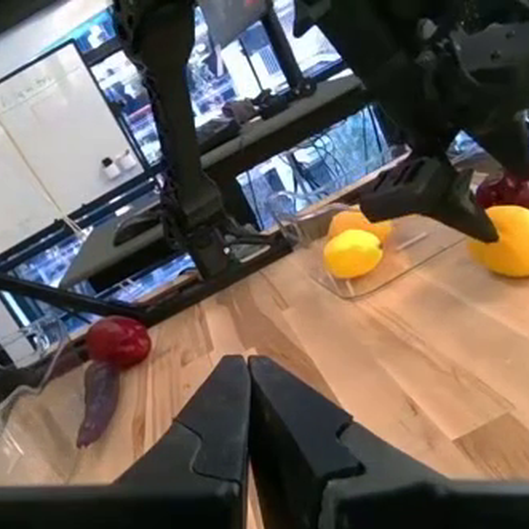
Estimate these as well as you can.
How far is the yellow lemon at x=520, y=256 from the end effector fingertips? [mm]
387mm

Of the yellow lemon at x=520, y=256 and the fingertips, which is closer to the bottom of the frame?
the fingertips

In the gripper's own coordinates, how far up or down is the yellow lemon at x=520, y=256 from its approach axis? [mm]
down: 65mm

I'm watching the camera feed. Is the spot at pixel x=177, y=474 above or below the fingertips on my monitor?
below

